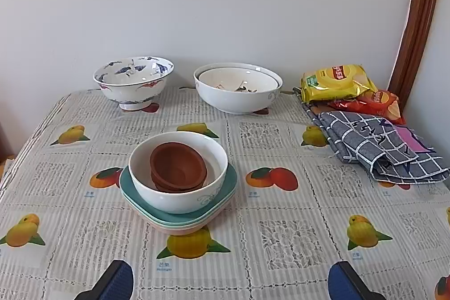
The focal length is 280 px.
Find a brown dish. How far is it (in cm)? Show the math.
Pixel: (177, 164)
Opposite edges: (150, 167), (205, 167)
Size in pixels = 205 − 150 = 55 px
Actual size ≈ 7.0 cm
Distance = focal length × actual size / size in pixels = 280 × 7.0 / 55 = 35.6 cm
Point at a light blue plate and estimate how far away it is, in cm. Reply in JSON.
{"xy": [129, 192], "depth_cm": 32.9}
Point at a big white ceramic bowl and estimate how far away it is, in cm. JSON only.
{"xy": [137, 90], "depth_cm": 49.0}
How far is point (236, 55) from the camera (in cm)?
64.5
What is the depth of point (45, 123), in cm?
50.3
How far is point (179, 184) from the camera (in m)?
0.328
